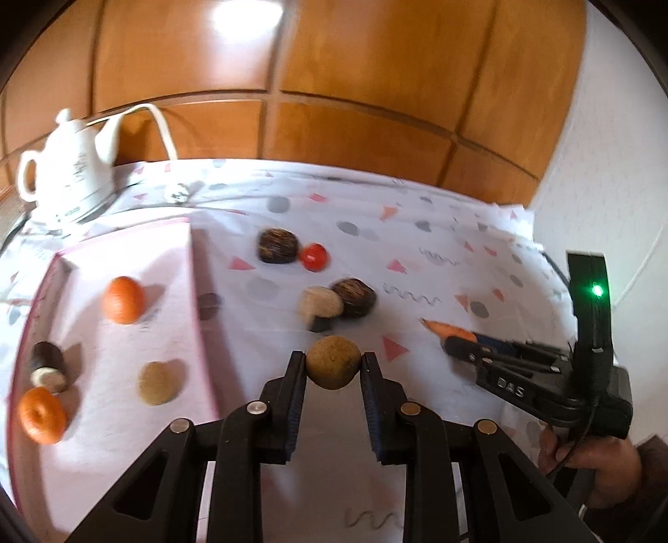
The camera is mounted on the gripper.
The camera sees the tan ball at pixel (333, 363) at a depth of 10.8 centimetres.
To grasp the tan ball at pixel (333, 363), the gripper must open about 2.6 centimetres.
